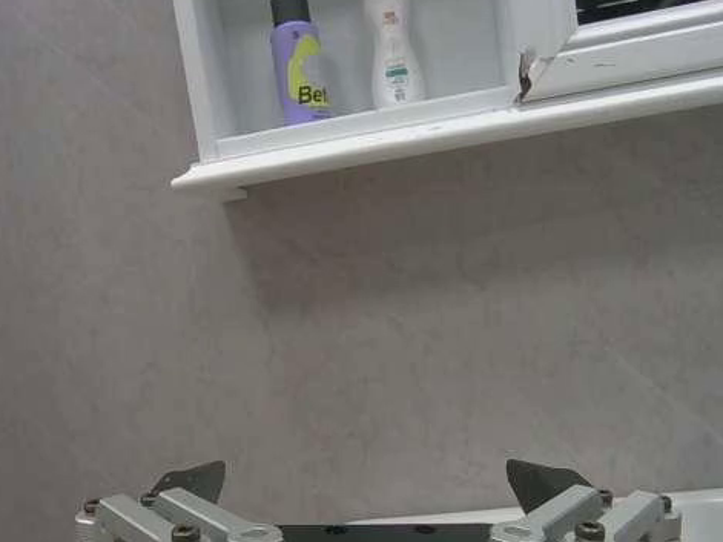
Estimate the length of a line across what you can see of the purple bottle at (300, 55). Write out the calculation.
Actual size ≈ 4.0 cm
Endpoints: (275, 60), (319, 52)
Size in pixels = sqrt((319 - 275)^2 + (60 - 52)^2) = 45 px
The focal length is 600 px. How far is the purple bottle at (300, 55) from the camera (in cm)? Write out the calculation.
Distance from the camera = focal length * actual size / size in pixels = 600 * 4.0 / 45 = 53.3 cm
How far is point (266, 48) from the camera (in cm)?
60.5
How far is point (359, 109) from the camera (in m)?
0.602
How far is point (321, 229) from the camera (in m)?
0.624
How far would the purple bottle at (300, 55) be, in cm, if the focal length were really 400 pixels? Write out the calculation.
Distance from the camera = focal length * actual size / size in pixels = 400 * 4.0 / 45 = 35.6 cm
